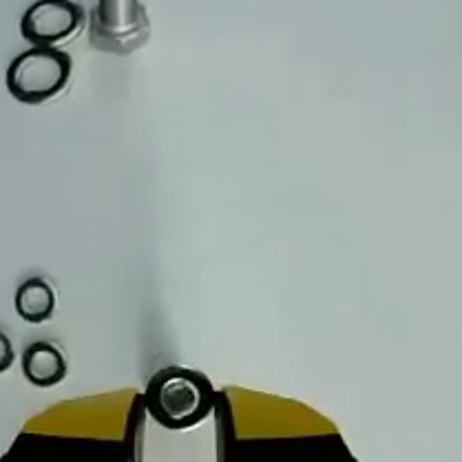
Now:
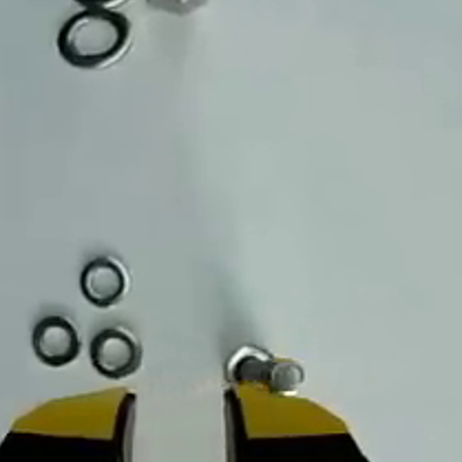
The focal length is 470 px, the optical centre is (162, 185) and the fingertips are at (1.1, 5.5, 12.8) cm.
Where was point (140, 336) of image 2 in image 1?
[67, 349]
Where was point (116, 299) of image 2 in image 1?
[46, 315]
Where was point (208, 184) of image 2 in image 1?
[137, 213]
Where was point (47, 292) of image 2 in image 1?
out of view
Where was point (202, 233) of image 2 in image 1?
[128, 258]
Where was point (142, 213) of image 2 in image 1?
[78, 237]
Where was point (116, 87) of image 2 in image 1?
[58, 120]
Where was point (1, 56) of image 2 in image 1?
out of view
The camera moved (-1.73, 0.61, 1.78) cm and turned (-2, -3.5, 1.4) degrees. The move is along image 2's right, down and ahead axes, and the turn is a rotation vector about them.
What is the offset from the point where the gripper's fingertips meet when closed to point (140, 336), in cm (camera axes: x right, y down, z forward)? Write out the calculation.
Match in image 1: (67, 349)
Lens distortion: too large to triangulate
Depth by eye ≈ 16.8 cm
Right of the camera ≈ -0.8 cm
Down from the camera ≈ 5.6 cm
Offset = (right, down, depth) - fingertips = (-0.8, 5.6, 16.8) - (1.1, 5.5, 12.8) = (-1.9, 0.1, 4.0) cm
Between the fingers? no
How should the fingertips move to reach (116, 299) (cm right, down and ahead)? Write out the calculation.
Match in image 1: (46, 315)
Lens distortion: too large to triangulate
Depth by eye ≈ 17.2 cm
Right of the camera = (x - centre x) * depth / focal length = (116 - 162) * 17.2 / 470 = -1.7 cm
Down from the camera = (y - centre y) * depth / focal length = (299 - 185) * 17.2 / 470 = 4.2 cm
Offset = (right, down, depth) - fingertips = (-1.7, 4.2, 17.2) - (1.1, 5.5, 12.8) = (-2.8, -1.3, 4.4) cm
Between the fingers? no
